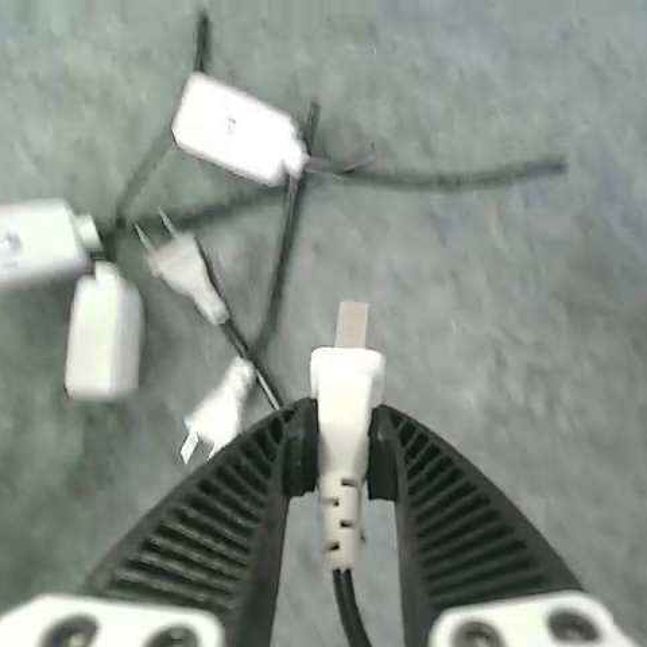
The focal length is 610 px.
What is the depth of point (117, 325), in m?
0.259
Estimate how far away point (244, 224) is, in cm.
28.6
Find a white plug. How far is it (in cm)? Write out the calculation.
Location: (23, 243)
Opposite edges: (17, 204), (31, 282)
Size in pixels = sqrt((31 - 17)**2 + (282 - 204)**2) = 79 px
Physical size ~ 3.4 cm
Distance from the camera = focal length * physical size / size in pixels = 610 * 3.4 / 79 = 26.3 cm
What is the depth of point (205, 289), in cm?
27.8
